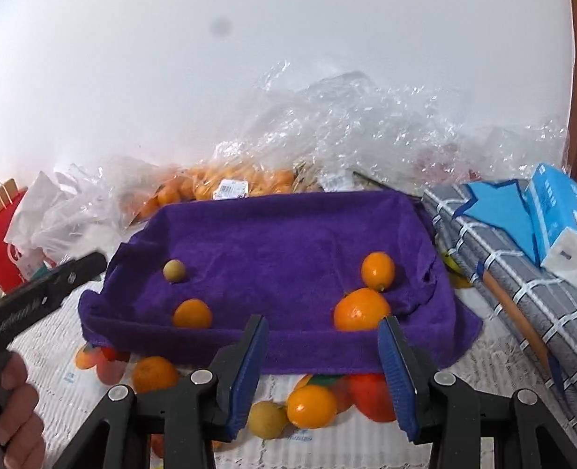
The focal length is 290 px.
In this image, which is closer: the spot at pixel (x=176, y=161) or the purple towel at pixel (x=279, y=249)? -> purple towel at pixel (x=279, y=249)
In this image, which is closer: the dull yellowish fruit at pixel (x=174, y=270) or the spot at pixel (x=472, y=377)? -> spot at pixel (x=472, y=377)
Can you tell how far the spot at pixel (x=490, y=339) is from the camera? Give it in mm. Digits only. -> 188
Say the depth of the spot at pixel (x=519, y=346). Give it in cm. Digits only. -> 17.0
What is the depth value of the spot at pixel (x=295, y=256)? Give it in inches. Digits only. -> 12.3
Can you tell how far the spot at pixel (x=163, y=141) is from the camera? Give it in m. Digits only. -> 0.510
